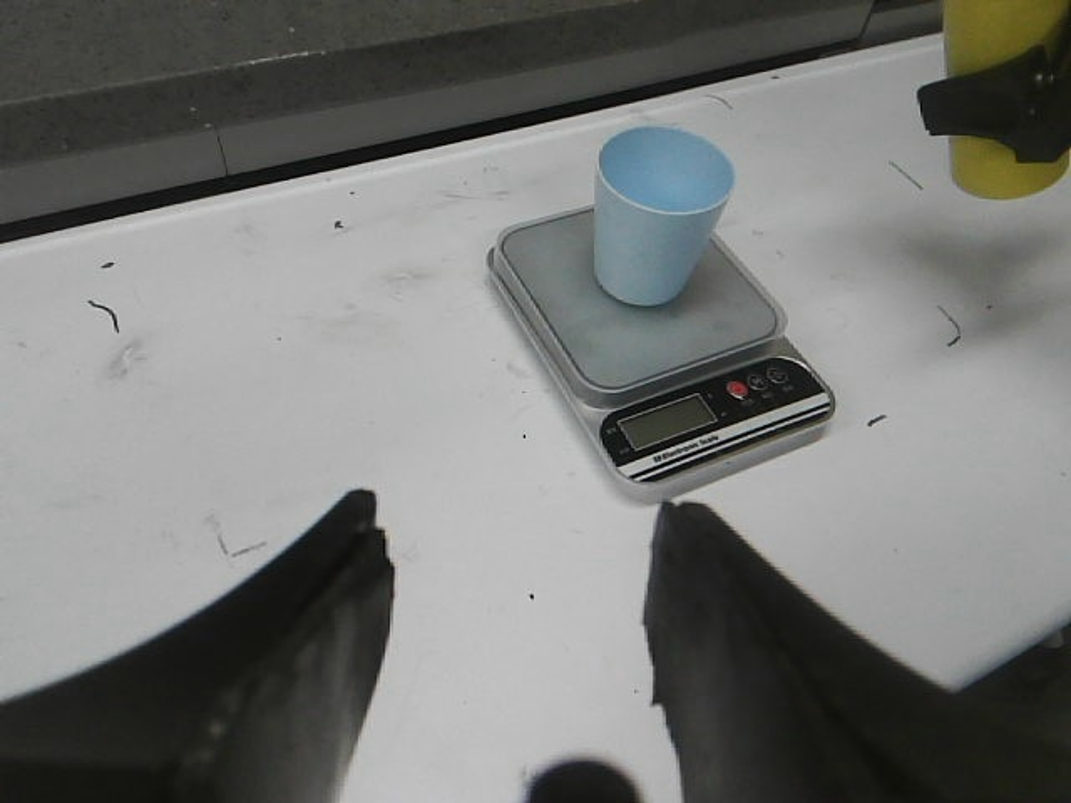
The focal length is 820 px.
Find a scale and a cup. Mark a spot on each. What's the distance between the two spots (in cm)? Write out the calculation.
Scale: pixel (690, 388), depth ≈ 47.1 cm
Cup: pixel (663, 179), depth ≈ 47.6 cm
Difference across the image ≈ 12.2 cm
Depth difference = 47.6 − 47.1 = 0.5 cm
Straight-line distance = √(difference across the image² + depth difference²) = √(12.2² + 0.5²) = 12.2 cm
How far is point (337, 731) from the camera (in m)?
0.096
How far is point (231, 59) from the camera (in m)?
0.521
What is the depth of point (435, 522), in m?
0.429
